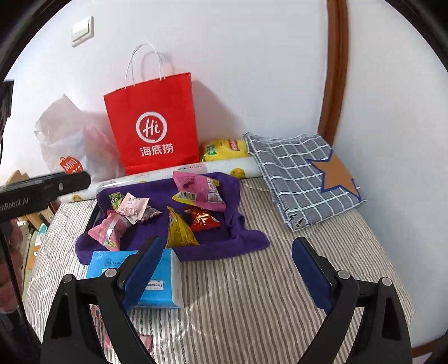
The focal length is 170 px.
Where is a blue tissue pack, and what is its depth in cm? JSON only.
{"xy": [162, 283], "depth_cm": 19.0}
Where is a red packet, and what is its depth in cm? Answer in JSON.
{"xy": [202, 220], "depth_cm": 31.8}
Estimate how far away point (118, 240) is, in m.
0.274
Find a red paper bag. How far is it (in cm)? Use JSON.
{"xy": [151, 126], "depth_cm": 37.6}
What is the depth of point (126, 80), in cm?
35.3
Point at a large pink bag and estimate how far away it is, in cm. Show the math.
Pixel: (200, 190)
Endpoints: (196, 206), (203, 175)
Size in the image = sqrt((203 - 196)^2 + (206 - 175)^2) = 32 px
Physical size: about 6.2 cm
Depth = focal length * physical size / size in the image = 170 * 6.2 / 32 = 32.9 cm
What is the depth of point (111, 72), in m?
0.322
